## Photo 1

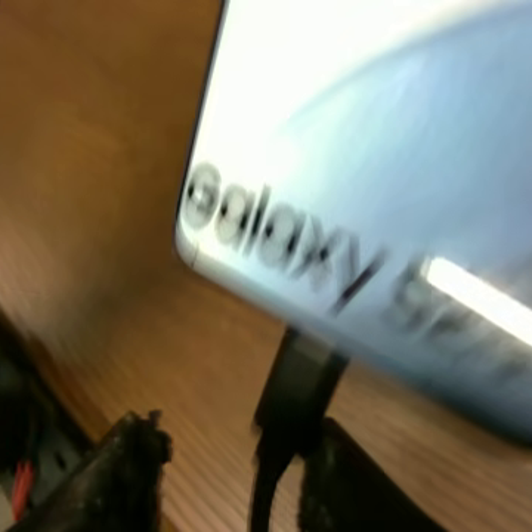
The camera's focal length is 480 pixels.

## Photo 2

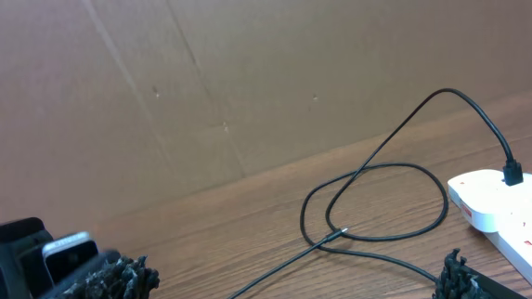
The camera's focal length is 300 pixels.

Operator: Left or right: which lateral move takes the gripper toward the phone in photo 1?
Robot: right
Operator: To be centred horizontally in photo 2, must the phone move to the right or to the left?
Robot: right
